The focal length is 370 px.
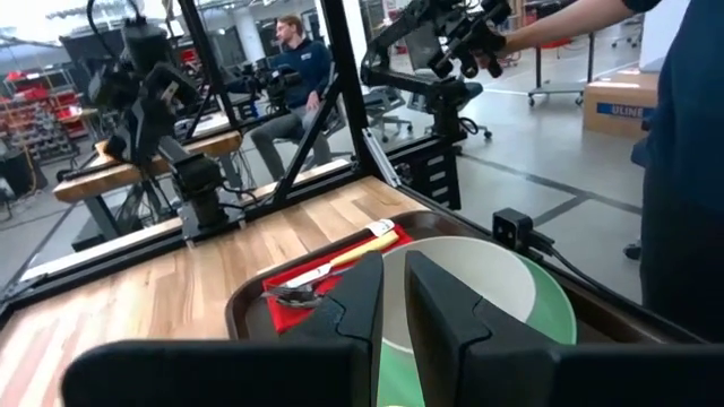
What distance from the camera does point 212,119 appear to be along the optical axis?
6.447ft

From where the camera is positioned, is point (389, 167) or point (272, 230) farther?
point (389, 167)

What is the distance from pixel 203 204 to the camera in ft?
2.413

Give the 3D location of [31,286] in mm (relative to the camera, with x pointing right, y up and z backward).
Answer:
(-631, -152, -685)

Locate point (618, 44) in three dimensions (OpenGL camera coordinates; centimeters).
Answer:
(319.9, 204.2, -456.2)

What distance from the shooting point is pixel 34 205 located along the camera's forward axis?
4.242 m

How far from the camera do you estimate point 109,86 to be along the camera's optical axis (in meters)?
0.534

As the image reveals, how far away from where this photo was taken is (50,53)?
4.014 meters

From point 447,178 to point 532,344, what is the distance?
915 mm

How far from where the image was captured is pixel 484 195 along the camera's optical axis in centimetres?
243.9

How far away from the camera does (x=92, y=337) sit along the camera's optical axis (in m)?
0.534

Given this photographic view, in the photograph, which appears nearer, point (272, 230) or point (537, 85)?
point (272, 230)

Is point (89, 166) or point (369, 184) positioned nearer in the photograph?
point (369, 184)

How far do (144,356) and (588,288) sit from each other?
1.481 ft

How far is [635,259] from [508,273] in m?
1.617

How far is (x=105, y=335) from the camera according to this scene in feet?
1.749

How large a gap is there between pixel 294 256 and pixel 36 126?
17.515 feet
